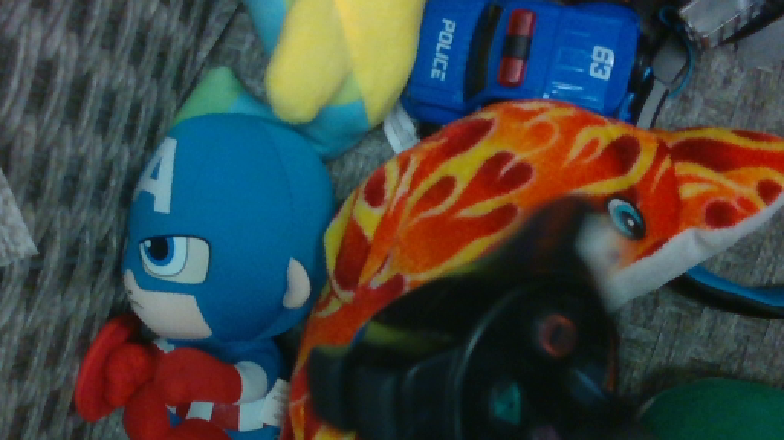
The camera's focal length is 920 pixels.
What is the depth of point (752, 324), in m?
0.433
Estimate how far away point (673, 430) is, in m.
0.400
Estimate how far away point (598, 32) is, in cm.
38.1
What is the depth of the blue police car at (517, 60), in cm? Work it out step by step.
Actual size: about 8.9 cm
Edges: (420, 50), (634, 74)
Size in pixels = sqrt((634 - 420)^2 + (74 - 50)^2) = 215 px
Distance = focal length * actual size / size in pixels = 920 * 8.9 / 215 = 38.1 cm
